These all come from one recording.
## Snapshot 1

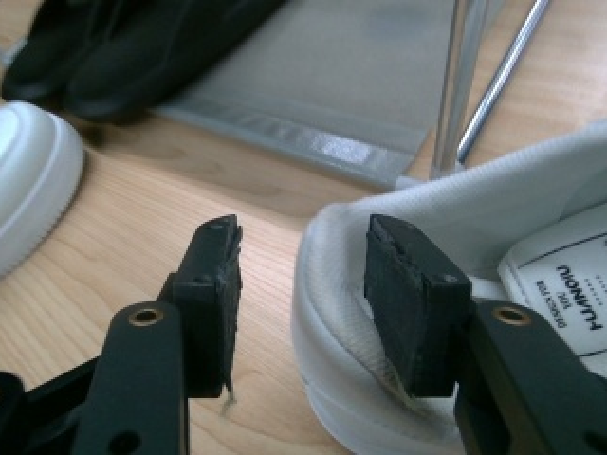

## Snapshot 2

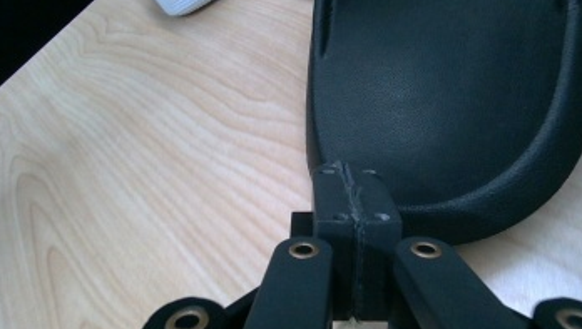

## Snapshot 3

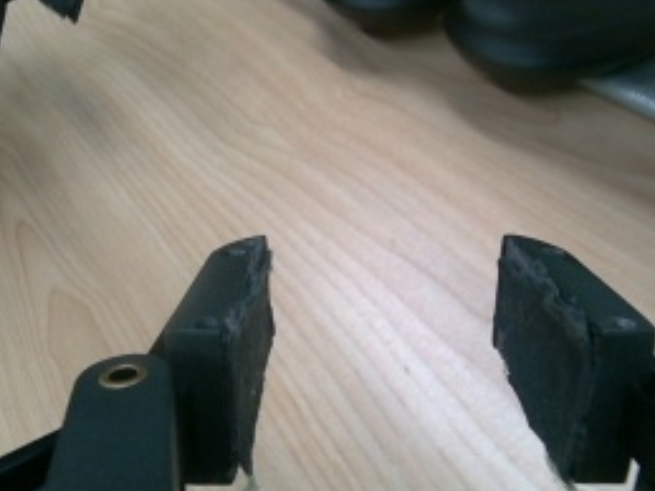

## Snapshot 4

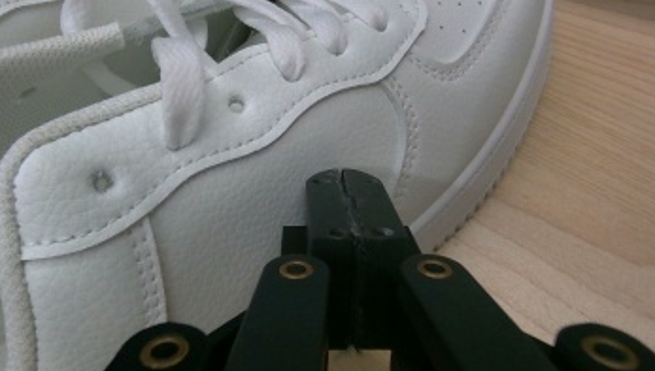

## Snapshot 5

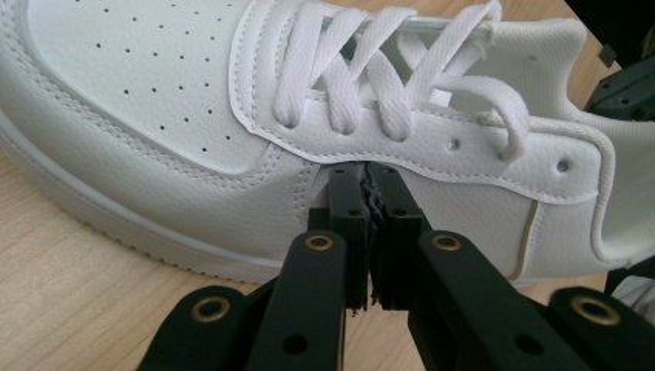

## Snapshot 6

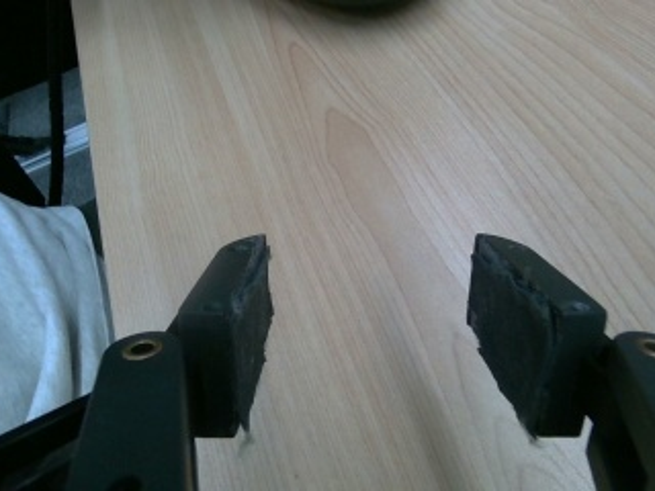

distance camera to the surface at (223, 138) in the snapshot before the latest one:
4.0 inches.
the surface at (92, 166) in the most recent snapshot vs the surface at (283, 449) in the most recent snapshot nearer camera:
The surface at (283, 449) in the most recent snapshot.
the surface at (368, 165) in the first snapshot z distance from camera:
9.7 inches.
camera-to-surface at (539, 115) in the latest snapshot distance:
7.8 inches.
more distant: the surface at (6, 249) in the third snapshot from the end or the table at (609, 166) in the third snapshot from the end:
The table at (609, 166) in the third snapshot from the end.
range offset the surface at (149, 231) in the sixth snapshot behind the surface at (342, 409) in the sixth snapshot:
2.0 inches.
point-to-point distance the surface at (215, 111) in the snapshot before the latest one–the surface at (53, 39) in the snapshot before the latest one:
1.9 inches.
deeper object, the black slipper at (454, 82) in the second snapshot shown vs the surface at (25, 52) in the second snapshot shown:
The surface at (25, 52) in the second snapshot shown.
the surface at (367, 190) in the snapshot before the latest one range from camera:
3.8 inches.
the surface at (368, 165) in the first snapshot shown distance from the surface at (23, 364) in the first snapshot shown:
9.3 inches.
